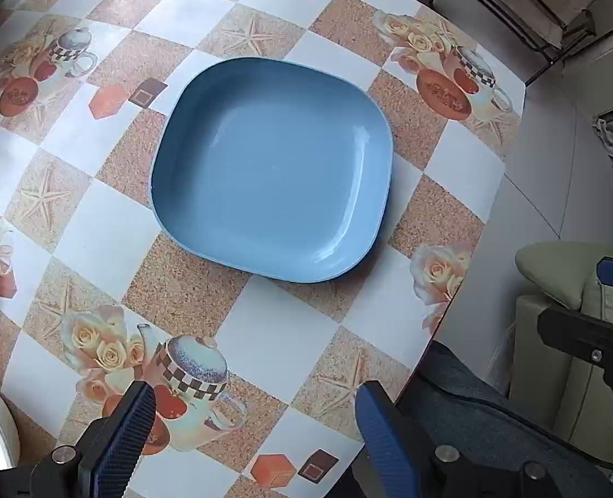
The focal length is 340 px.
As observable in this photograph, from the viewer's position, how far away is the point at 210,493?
183 mm

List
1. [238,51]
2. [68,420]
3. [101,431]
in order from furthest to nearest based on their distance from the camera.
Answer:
[238,51] > [68,420] > [101,431]

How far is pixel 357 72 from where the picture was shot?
0.754ft

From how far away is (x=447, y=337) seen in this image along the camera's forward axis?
0.77 m

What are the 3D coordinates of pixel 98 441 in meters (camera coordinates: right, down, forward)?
(-0.052, 0.048, 0.063)

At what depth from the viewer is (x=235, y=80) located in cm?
20.1

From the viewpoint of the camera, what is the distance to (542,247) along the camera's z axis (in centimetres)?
63.3

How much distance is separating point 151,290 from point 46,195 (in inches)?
4.33

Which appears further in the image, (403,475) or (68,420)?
(68,420)

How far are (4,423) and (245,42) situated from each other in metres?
0.33

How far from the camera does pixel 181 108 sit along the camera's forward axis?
18.8 centimetres

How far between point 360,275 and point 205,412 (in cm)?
13.3

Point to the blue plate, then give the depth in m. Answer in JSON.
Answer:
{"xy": [271, 169], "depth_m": 0.209}

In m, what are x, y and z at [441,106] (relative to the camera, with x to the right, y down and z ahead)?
(0.109, -0.115, 0.237)

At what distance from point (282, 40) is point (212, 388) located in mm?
255

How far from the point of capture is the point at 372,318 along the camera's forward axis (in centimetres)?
21.3

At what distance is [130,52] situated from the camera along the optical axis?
208 millimetres
